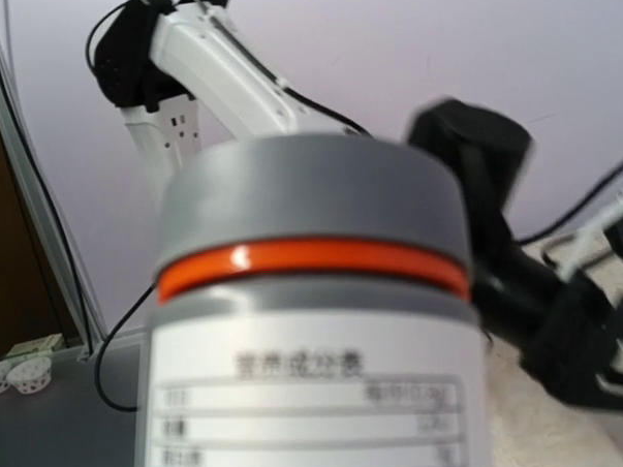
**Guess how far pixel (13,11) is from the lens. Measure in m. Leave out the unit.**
0.666

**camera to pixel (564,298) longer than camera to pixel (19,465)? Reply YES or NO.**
NO

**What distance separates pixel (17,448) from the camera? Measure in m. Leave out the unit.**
0.573

